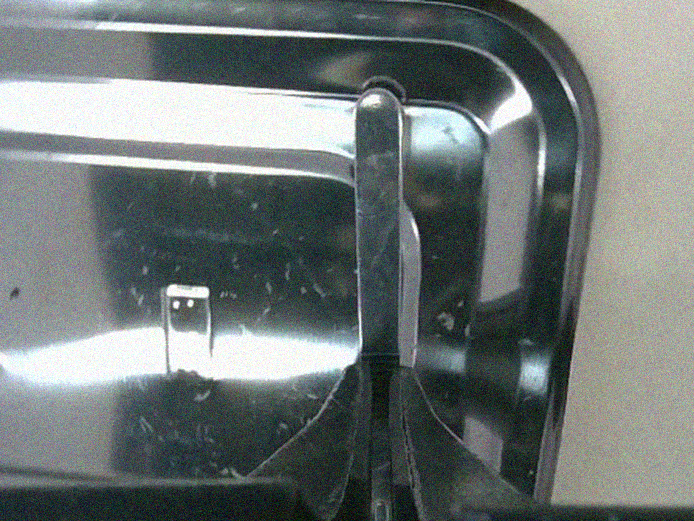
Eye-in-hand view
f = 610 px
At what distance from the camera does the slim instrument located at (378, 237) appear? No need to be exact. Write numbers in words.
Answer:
One hundred forty-two millimetres.
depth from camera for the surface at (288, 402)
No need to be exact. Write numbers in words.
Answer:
One hundred fifty-six millimetres.
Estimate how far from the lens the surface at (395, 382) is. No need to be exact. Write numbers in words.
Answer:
One hundred twenty-seven millimetres.
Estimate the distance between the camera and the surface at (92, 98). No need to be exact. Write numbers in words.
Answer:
One hundred fifty-one millimetres.
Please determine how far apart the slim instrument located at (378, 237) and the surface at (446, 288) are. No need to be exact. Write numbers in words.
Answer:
Twenty millimetres.
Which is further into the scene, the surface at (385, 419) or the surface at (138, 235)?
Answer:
The surface at (138, 235).
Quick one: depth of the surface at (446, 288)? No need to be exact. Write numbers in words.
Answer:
One hundred forty-three millimetres.
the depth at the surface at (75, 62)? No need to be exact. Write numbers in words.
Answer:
One hundred forty-nine millimetres.
